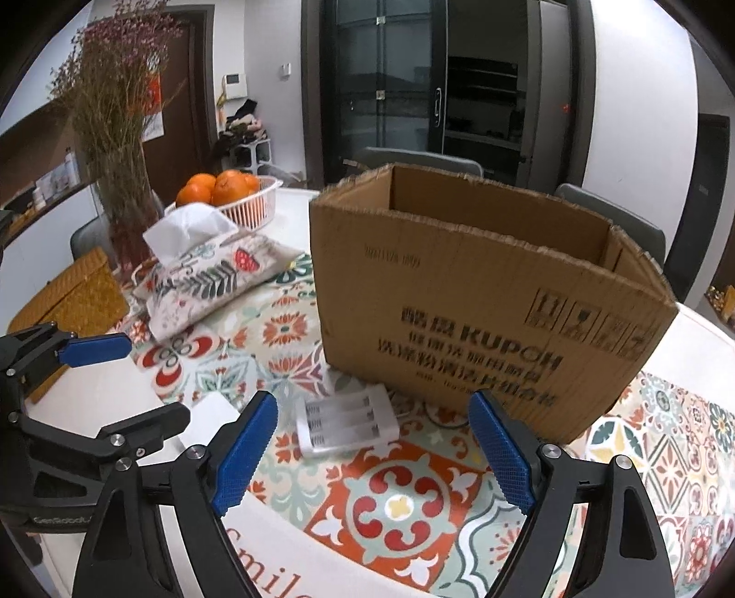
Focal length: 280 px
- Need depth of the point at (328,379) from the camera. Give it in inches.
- 9.6 inches, roughly.
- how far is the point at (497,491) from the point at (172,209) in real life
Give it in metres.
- Around 0.704 metres.
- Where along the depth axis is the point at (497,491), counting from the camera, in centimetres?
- Somewhere near 16.1 centimetres.
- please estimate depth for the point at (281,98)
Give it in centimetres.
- Depth: 133.4 centimetres.
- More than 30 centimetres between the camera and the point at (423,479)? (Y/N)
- N
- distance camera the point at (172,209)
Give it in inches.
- I'd say 18.6 inches.
